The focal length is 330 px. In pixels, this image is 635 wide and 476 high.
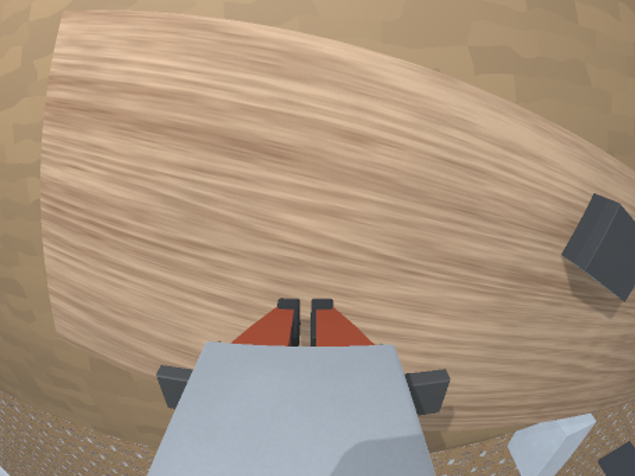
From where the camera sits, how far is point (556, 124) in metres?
0.128

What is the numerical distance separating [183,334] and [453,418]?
193 millimetres

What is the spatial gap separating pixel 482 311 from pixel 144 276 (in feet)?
0.611

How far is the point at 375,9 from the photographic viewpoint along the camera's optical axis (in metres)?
0.112

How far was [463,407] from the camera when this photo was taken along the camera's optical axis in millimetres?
197

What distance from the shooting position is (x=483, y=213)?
14.5 cm

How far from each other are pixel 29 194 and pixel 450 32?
244 millimetres

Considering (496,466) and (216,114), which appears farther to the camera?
(496,466)

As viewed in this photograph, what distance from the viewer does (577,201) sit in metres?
0.143

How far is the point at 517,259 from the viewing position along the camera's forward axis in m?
0.155

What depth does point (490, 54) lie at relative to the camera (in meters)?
0.118

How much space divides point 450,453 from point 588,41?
161.6 centimetres

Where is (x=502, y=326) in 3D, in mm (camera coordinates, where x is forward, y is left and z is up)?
(171, -110, -56)

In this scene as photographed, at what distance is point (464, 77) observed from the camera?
0.402 ft

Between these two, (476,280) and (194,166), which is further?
(476,280)

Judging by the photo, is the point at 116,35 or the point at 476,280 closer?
the point at 116,35

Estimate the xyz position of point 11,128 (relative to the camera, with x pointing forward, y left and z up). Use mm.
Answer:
(127, 185, 59)

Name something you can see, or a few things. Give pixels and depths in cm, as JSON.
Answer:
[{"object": "block", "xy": [609, 247], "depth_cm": 12.9}]
